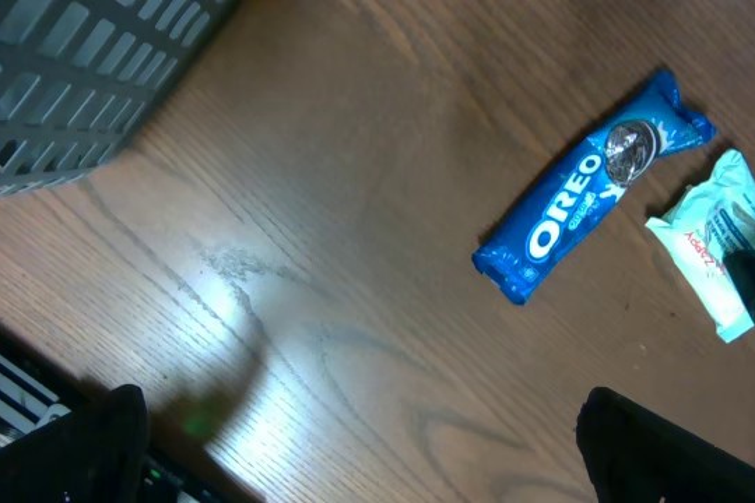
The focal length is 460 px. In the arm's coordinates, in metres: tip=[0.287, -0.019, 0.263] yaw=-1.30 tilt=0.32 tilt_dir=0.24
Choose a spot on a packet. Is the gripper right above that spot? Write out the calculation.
Packet: at (722, 221)
Spot straight below the gripper: (354, 247)
Error right in the image ≈ 0.291 m
Error up in the image ≈ 0.026 m
Image right, in the arm's axes = (cos(yaw), sin(yaw)) = (cos(-1.30), sin(-1.30)) = (0.267, -0.964)
Image up, in the arm's axes = (-sin(yaw), cos(yaw)) = (0.964, 0.267)
Move = error right * image right + error up * image up = 0.291 * (0.267, -0.964) + 0.026 * (0.964, 0.267) = (0.103, -0.274) m
Goal = tip + move = (0.287, -0.019) + (0.103, -0.274) = (0.390, -0.293) m
Distance to move = sqrt(0.103^2 + (-0.274)^2) = 0.293 m
Lined up (within 0.02 m)? 0.293 >= 0.02, so no
